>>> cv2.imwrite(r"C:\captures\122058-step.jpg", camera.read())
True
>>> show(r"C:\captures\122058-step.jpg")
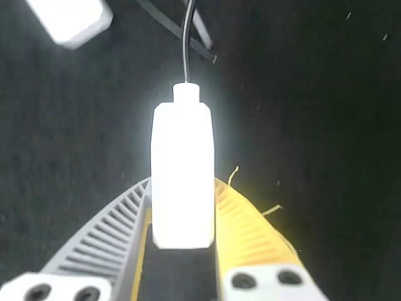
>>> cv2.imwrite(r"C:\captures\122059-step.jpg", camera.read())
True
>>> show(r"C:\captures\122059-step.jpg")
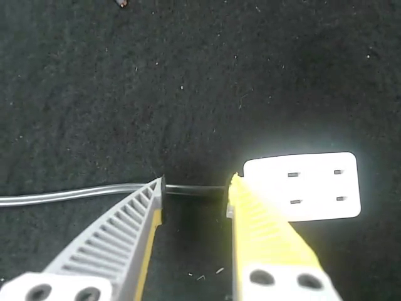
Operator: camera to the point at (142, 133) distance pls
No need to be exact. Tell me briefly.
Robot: 14 cm, roughly.
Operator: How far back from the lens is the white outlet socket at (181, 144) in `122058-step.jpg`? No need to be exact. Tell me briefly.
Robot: That's 11 cm.
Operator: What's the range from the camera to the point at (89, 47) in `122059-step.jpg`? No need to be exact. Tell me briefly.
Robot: About 15 cm.
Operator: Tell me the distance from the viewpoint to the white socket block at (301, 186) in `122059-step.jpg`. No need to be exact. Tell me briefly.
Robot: Somewhere near 13 cm.
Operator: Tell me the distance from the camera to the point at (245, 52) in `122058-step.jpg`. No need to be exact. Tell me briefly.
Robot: Its depth is about 17 cm.
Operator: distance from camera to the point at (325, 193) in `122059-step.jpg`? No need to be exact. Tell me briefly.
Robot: The point at (325, 193) in `122059-step.jpg` sits about 13 cm away.
